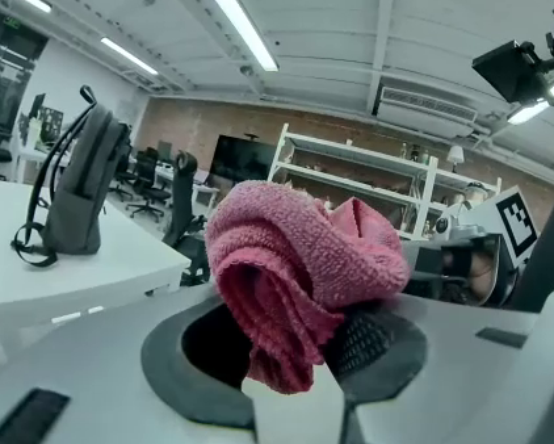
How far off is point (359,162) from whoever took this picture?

The camera is 288 cm from point (359,162).

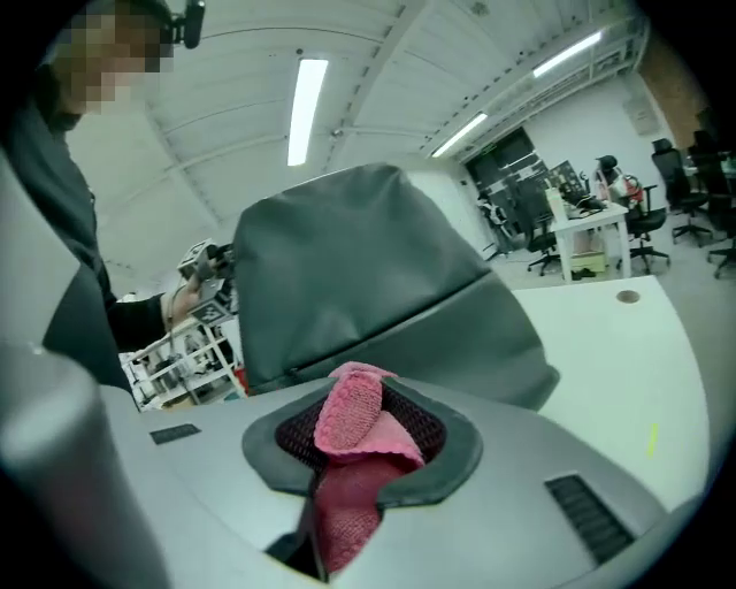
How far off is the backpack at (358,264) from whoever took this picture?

The camera is 19 cm from the backpack at (358,264).

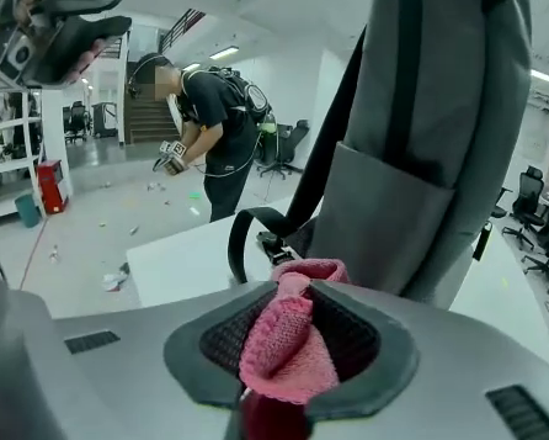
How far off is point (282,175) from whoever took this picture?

The camera is 330 cm from point (282,175).

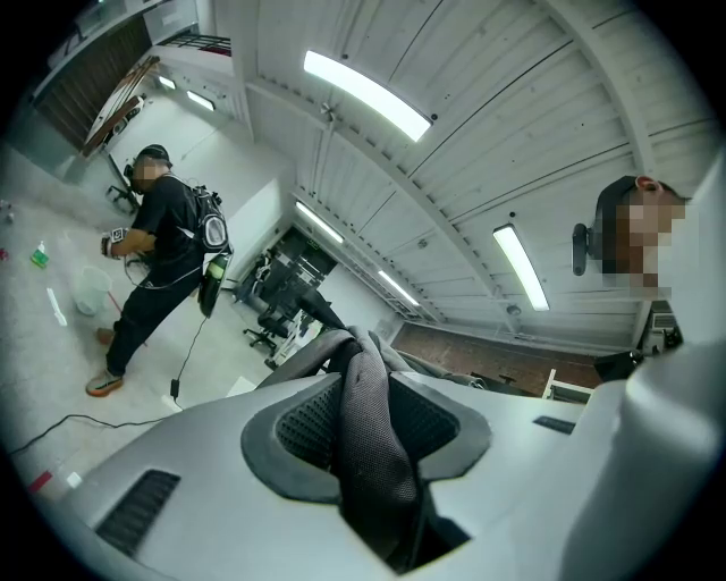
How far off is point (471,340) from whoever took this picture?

The camera is 343 cm from point (471,340).

